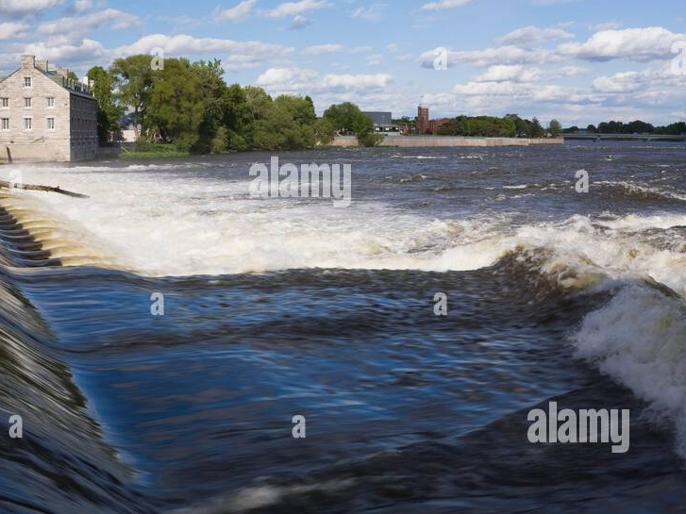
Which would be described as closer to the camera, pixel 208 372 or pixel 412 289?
pixel 208 372

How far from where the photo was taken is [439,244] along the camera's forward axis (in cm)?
2602

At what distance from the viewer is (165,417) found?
947 cm

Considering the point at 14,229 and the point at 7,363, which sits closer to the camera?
the point at 7,363

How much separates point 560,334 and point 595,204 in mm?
28833

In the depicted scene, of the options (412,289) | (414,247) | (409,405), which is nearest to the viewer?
(409,405)

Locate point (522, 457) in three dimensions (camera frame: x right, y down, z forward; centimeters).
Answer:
(165, 185, 852)

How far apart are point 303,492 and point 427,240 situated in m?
20.2

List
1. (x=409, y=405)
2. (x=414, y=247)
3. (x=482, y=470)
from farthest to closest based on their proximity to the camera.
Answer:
(x=414, y=247) > (x=409, y=405) > (x=482, y=470)

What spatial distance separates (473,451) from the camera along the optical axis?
8682 mm

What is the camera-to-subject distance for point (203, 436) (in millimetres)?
8869

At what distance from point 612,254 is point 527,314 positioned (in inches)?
257

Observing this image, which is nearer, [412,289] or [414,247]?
[412,289]

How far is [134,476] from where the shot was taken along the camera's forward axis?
25.2ft

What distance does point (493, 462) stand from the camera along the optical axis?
838 cm

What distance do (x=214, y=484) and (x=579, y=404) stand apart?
4627 mm

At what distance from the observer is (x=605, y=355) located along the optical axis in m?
12.4

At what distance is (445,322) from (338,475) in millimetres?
7403

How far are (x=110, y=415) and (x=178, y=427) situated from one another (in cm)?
85

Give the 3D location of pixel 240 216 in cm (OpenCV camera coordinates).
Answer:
(-405, -160, 3547)

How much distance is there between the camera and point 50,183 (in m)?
59.6

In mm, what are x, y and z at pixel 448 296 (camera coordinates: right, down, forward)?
(2015, 754, 17511)

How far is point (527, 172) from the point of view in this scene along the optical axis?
7612 cm
